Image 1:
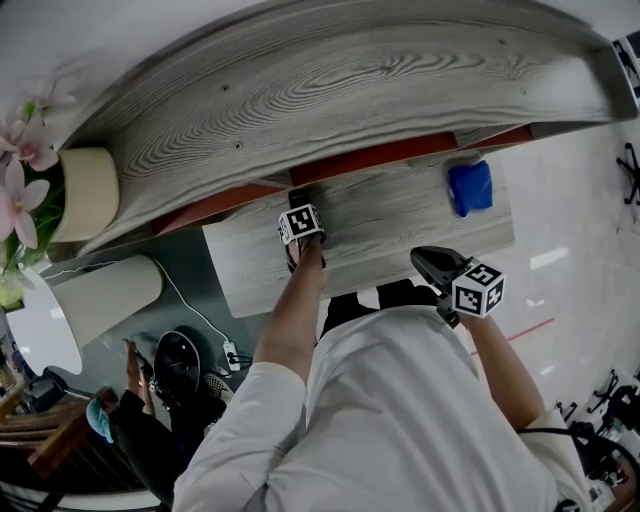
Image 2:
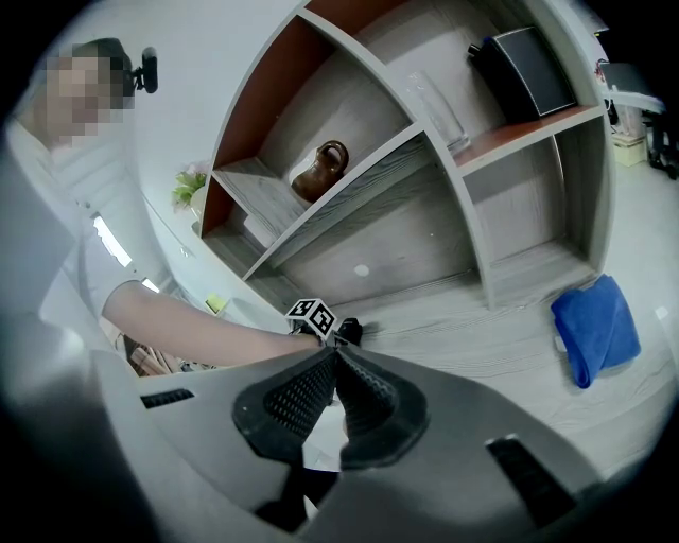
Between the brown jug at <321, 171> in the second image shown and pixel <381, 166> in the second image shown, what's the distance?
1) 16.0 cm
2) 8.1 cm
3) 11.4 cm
3) 11.4 cm

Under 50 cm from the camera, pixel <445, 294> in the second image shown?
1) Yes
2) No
1) Yes

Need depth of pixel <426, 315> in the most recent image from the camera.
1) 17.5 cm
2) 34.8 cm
2) 34.8 cm

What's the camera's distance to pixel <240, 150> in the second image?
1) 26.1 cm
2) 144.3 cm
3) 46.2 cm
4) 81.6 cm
1) 26.1 cm

